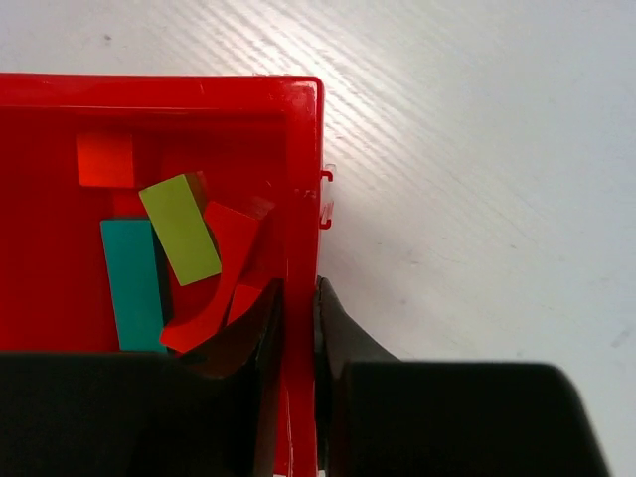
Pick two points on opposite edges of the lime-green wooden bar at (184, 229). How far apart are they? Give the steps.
Real size ≈ 4.7 cm
Opposite edges: (167, 180), (202, 279)
Size in the image = sqrt((202 - 167)^2 + (279 - 180)^2) = 105 px
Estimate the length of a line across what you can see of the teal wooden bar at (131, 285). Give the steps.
Real size ≈ 2.5 cm
Opposite edges: (111, 289), (164, 281)
Size in the image = sqrt((164 - 111)^2 + (289 - 281)^2) = 54 px
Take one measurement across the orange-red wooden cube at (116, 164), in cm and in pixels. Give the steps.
Real size ≈ 2.4 cm
Opposite edges: (116, 131), (116, 187)
Size in the image = 187 - 131 = 56 px
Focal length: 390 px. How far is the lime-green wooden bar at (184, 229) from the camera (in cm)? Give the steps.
Distance from the camera = focal length * real size / size in the image = 390 * 4.7 / 105 = 17.5 cm
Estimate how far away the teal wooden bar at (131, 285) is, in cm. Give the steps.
Distance from the camera = focal length * real size / size in the image = 390 * 2.5 / 54 = 18.1 cm
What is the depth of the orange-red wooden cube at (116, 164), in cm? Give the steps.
Distance from the camera = focal length * real size / size in the image = 390 * 2.4 / 56 = 16.7 cm
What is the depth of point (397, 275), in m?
0.217
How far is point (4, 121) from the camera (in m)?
0.138
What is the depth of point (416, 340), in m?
0.227
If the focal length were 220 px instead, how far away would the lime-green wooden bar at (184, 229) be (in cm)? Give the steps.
Distance from the camera = focal length * real size / size in the image = 220 * 4.7 / 105 = 9.8 cm
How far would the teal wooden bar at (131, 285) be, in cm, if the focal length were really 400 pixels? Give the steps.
Distance from the camera = focal length * real size / size in the image = 400 * 2.5 / 54 = 18.5 cm
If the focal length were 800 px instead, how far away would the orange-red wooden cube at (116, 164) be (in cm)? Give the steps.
Distance from the camera = focal length * real size / size in the image = 800 * 2.4 / 56 = 34.3 cm
